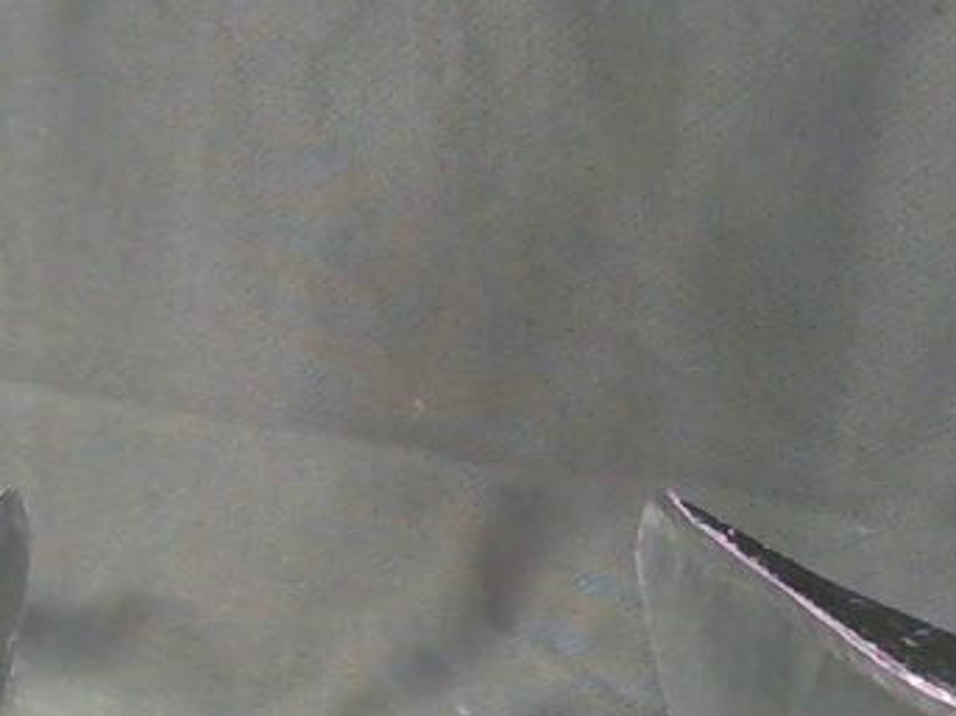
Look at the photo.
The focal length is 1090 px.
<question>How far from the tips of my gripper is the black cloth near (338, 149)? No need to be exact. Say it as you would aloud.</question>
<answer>Eight centimetres</answer>
